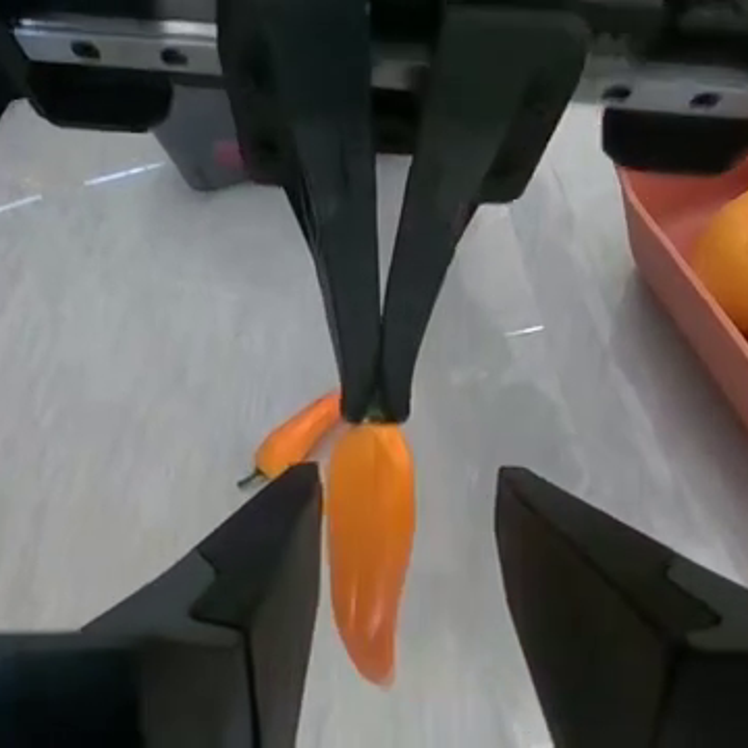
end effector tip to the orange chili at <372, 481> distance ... 1.1 inches
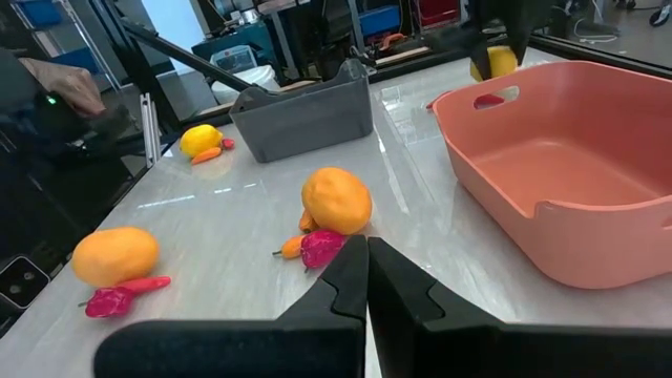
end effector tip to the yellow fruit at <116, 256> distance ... 11.7 inches
